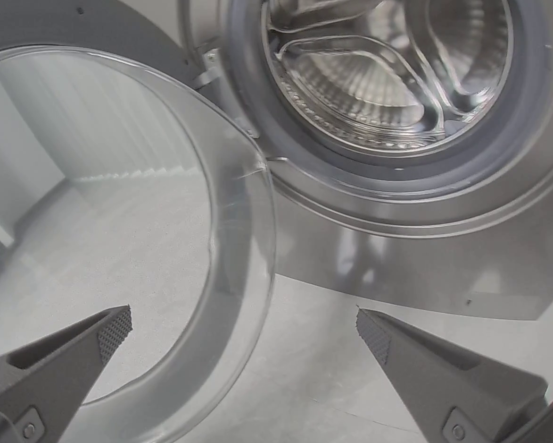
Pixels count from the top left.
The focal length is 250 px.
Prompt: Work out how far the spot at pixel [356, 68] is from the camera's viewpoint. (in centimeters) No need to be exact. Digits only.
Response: 44

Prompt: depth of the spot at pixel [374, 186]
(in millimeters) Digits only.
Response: 305

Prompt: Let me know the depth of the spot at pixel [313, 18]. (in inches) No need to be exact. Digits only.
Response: 16

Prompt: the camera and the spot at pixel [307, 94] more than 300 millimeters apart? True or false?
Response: true

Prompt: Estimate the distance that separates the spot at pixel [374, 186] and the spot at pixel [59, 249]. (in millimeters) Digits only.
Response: 1827

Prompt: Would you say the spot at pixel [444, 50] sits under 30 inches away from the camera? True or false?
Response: true

